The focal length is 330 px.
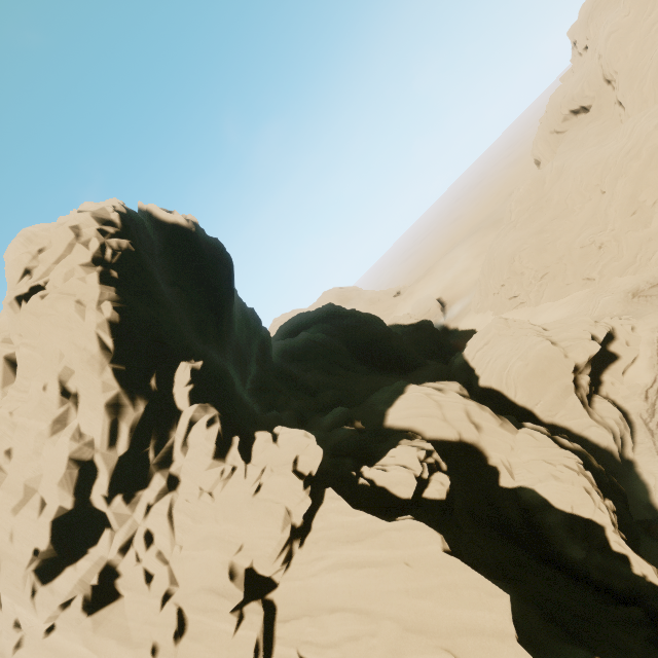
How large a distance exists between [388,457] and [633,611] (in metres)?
12.0

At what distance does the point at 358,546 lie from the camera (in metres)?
12.8

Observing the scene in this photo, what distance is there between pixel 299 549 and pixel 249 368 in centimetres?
1590

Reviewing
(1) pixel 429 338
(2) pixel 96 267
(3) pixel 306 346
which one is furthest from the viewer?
(1) pixel 429 338

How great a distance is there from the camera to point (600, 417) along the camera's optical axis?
1083 inches

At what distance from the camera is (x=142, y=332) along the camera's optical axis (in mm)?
15414

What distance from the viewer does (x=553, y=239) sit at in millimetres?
49781

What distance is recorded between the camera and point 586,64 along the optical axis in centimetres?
5638

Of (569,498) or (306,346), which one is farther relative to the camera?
(306,346)

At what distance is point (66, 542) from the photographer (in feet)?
44.5

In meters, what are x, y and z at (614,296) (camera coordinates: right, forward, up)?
(35.93, 41.44, 4.08)

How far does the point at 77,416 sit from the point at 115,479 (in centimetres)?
314

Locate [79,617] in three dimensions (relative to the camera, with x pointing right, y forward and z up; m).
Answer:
(-9.85, 13.00, -11.40)

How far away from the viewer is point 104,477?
13.8 meters

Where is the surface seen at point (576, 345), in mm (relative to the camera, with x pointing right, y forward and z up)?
(20997, 27938, -1441)

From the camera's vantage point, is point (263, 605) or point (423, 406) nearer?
point (263, 605)

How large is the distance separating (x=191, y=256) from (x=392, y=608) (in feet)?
70.3

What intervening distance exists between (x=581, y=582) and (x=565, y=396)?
1533 centimetres

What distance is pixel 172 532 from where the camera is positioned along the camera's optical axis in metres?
14.8

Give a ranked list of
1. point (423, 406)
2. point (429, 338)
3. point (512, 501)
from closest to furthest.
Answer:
1. point (512, 501)
2. point (423, 406)
3. point (429, 338)

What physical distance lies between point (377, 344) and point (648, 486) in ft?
91.2

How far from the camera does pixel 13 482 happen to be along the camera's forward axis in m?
13.3

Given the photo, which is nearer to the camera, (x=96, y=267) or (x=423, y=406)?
(x=96, y=267)
